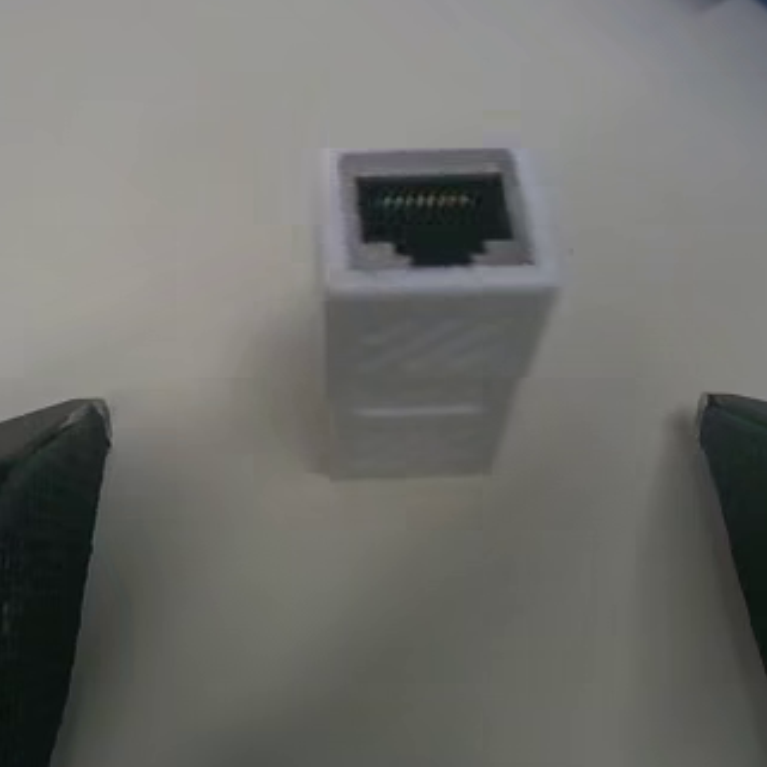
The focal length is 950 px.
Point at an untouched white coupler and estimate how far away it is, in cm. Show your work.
Position in the image: (436, 307)
Edges: (324, 314), (551, 309)
Size in pixels = √((551 − 324)² + (314 − 309)²) = 227 px
True size ≈ 2.0 cm
Depth = focal length × true size / size in pixels = 950 × 2.0 / 227 = 8.4 cm
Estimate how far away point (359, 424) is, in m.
0.095
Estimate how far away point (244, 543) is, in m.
0.099
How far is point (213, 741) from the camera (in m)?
0.088
